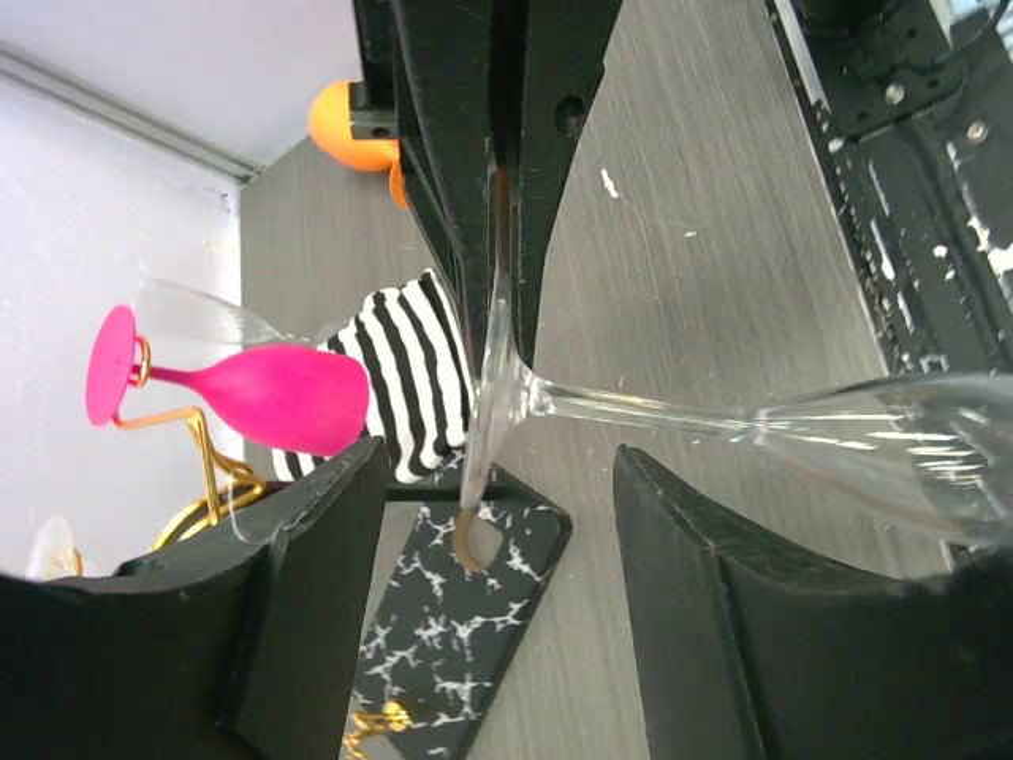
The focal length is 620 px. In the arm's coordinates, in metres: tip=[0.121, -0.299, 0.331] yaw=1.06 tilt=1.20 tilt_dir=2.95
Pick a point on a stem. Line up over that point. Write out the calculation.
Stem: pixel (554, 399)
Where the gripper would land: (806, 491)
Offset right in the image ≈ -0.006 m
Offset up in the image ≈ 0.019 m
Image right, in the arm's axes = (cos(yaw), sin(yaw)) = (cos(1.06), sin(1.06)) = (0.489, 0.872)
Image up, in the arm's axes = (-sin(yaw), cos(yaw)) = (-0.872, 0.489)
Move = offset right × image right + offset up × image up = -0.006 × (0.489, 0.872) + 0.019 × (-0.872, 0.489) = (-0.020, 0.004) m
New position = tip + move = (0.121, -0.299) + (-0.020, 0.004) = (0.101, -0.295) m
Distance to move = √((-0.020)² + 0.004²) = 0.02040 m
Lined up before the move (within 0.02 m)? 0.02040 ≥ 0.02, so no
